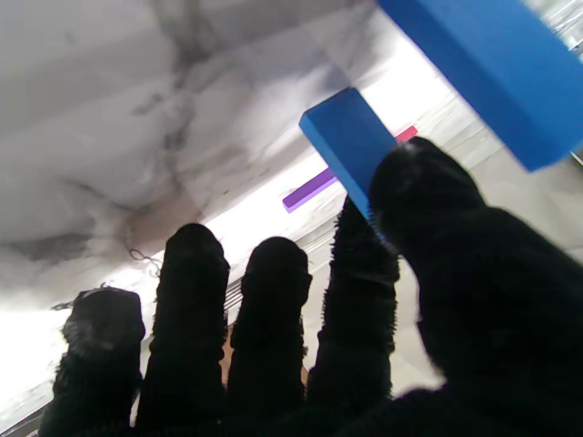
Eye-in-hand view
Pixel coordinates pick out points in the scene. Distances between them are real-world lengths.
how far between the spot at (87, 374) and the spot at (353, 338)
A rough figure will do.

Roughly 0.09 meters in a straight line.

The spot at (266, 115) or the spot at (477, 150), which one's closer?

The closer one is the spot at (266, 115).

what is distance of the spot at (313, 152) to the camera
A rough figure will do.

It's roughly 0.14 meters from the lens.

Does the spot at (372, 121) fall at a range of less than 0.06 meters from the camera? Write 1 for yes and 0 for no.

0

How far from the camera would you say the spot at (355, 167) is? A rough figure will do.

The camera is 0.10 meters from the spot at (355, 167).

